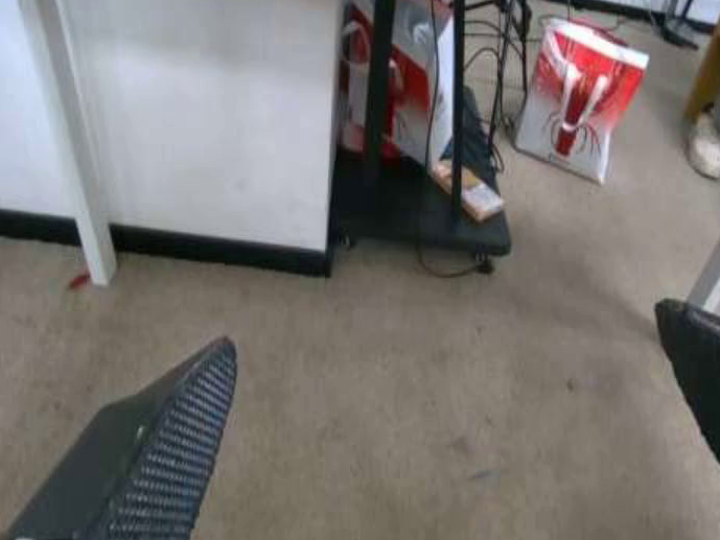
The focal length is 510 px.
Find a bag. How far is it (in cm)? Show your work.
Pixel: (586, 73)
Edges: (531, 81), (621, 114)
Size in pixels = √((621 − 531)² + (114 − 81)²) = 96 px
Real size ≈ 26.5 cm
Depth = focal length × real size / size in pixels = 510 × 26.5 / 96 = 140.8 cm
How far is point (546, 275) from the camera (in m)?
1.231
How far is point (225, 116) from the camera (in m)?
0.905
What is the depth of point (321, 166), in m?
0.965
